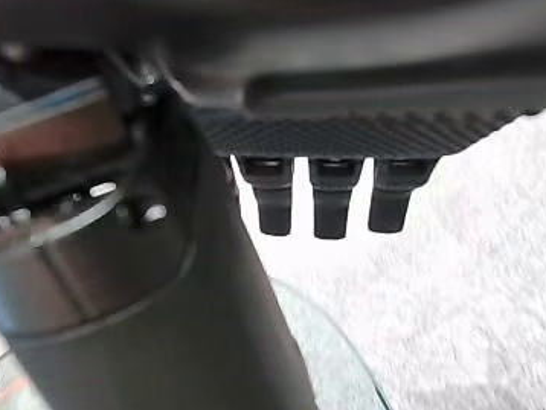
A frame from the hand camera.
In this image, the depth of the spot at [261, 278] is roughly 8 cm.
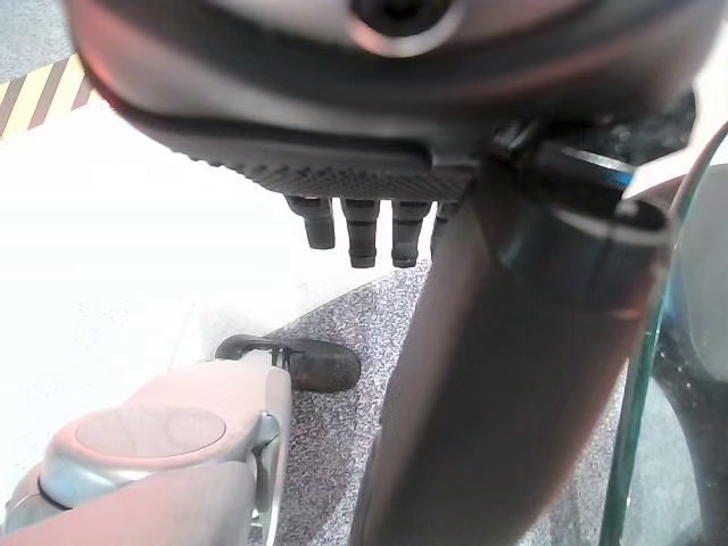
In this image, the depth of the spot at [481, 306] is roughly 6 cm.
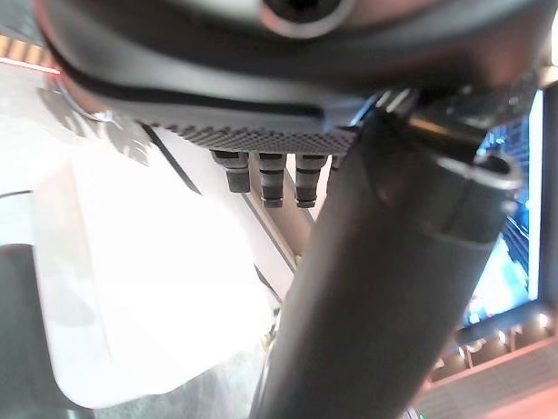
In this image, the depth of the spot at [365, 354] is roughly 7 cm.
